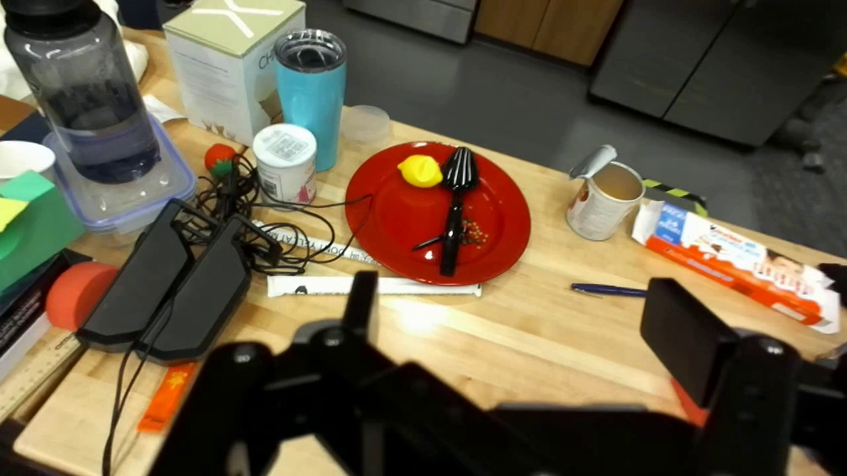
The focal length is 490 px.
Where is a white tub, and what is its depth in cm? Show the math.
Location: (286, 165)
Edges: (283, 200), (284, 123)
Size in pixels = √((284 - 283)² + (200 - 123)²) = 77 px
Actual size ≈ 10.0 cm
Depth = focal length × actual size / size in pixels = 490 × 10.0 / 77 = 63.6 cm
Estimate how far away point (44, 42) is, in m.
0.433
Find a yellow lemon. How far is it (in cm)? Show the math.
Location: (421, 172)
Edges: (400, 171), (441, 171)
Size in pixels = 441 - 400 = 41 px
Actual size ≈ 6.0 cm
Depth = focal length × actual size / size in pixels = 490 × 6.0 / 41 = 71.7 cm
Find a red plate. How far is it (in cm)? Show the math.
Location: (381, 211)
Edges: (348, 186), (528, 241)
Size in pixels = √((528 - 348)² + (241 - 186)²) = 188 px
Actual size ≈ 26.8 cm
Depth = focal length × actual size / size in pixels = 490 × 26.8 / 188 = 69.9 cm
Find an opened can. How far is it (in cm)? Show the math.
Location: (595, 208)
Edges: (568, 224), (629, 167)
Size in pixels = √((629 - 568)² + (224 - 167)²) = 83 px
Actual size ≈ 11.6 cm
Depth = focal length × actual size / size in pixels = 490 × 11.6 / 83 = 68.5 cm
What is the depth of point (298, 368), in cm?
11.0
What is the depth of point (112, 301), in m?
0.501
